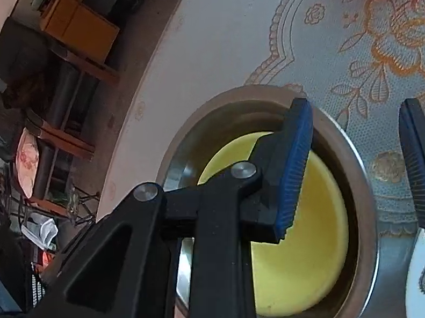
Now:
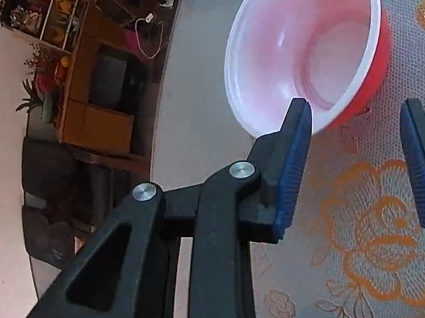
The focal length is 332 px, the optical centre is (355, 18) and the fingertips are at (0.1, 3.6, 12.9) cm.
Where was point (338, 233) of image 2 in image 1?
[374, 21]
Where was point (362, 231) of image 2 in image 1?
[397, 18]
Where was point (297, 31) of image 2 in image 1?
out of view
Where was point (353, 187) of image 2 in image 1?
out of view
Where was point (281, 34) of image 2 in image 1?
out of view
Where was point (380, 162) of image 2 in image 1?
out of view
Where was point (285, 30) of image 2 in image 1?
out of view
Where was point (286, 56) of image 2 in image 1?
out of view
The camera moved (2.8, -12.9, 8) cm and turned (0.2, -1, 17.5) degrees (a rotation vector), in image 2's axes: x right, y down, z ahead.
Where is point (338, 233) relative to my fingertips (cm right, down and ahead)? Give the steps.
Same point in image 1: (374, 21)
Lens distortion: too large to triangulate
Depth ≈ 16.6 cm
Right of the camera ≈ -1.0 cm
Down from the camera ≈ 12.8 cm
From the fingertips = (right, down, depth) - fingertips = (-1.0, 12.8, 16.6) - (0.1, 3.6, 12.9) = (-1.1, 9.2, 3.7) cm
Between the fingers? no
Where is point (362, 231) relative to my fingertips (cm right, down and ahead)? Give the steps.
Same point in image 1: (397, 18)
Lens distortion: too large to triangulate
Depth ≈ 15.9 cm
Right of the camera ≈ 0.4 cm
Down from the camera ≈ 12.1 cm
From the fingertips = (right, down, depth) - fingertips = (0.4, 12.1, 15.9) - (0.1, 3.6, 12.9) = (0.3, 8.5, 3.0) cm
Between the fingers? no
